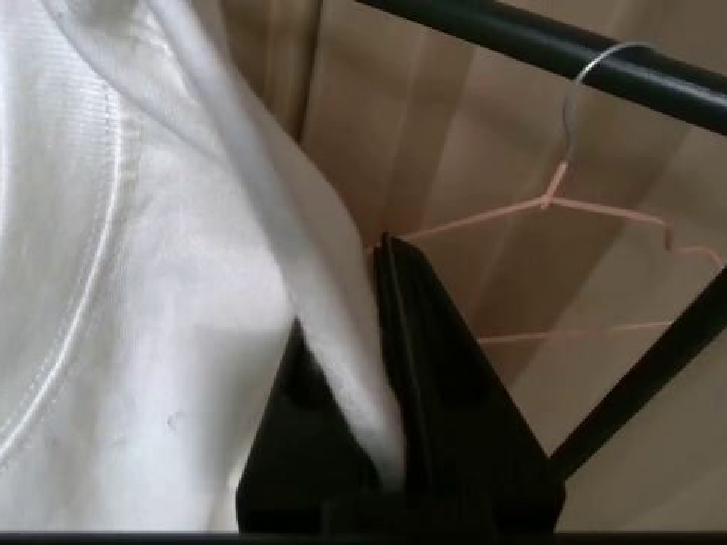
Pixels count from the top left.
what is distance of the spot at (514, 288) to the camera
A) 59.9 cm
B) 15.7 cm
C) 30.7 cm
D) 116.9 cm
A
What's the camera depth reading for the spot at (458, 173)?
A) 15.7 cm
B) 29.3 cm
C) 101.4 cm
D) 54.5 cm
D
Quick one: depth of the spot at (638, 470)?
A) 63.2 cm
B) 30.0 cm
A
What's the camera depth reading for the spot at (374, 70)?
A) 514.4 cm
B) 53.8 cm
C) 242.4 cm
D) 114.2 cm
B
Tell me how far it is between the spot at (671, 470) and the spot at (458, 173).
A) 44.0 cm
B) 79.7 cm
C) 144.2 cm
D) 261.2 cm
A
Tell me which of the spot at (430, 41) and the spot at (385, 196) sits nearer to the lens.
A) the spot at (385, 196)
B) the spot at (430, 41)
B
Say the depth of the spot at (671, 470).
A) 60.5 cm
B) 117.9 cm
A
